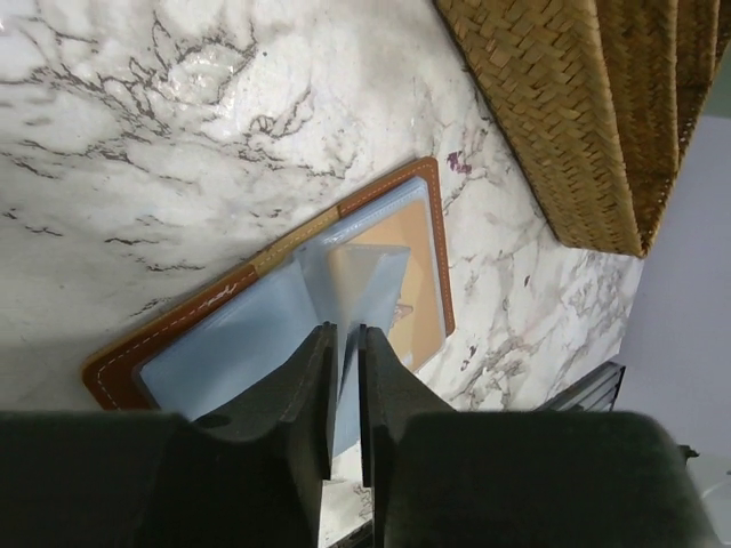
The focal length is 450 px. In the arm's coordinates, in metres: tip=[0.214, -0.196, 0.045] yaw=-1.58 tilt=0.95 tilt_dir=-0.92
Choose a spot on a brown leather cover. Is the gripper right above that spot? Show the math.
Brown leather cover: at (107, 370)
Going straight down, the gripper lands at: (302, 316)
Offset right in the picture ≈ -0.064 m
Offset up in the picture ≈ 0.004 m
Picture right, in the arm's axes = (cos(yaw), sin(yaw)) = (cos(-1.58), sin(-1.58)) = (-0.009, -1.000)
Picture up, in the arm's axes = (-sin(yaw), cos(yaw)) = (1.000, -0.009)
Move = offset right · picture right + offset up · picture up = -0.064 · (-0.009, -1.000) + 0.004 · (1.000, -0.009) = (0.005, 0.064) m
New position = tip + move = (0.214, -0.196) + (0.005, 0.064) = (0.219, -0.132) m
Length of the move = √(0.005² + 0.064²) = 0.064 m
Lined up (within 0.02 m)? 0.064 ≥ 0.02, so no
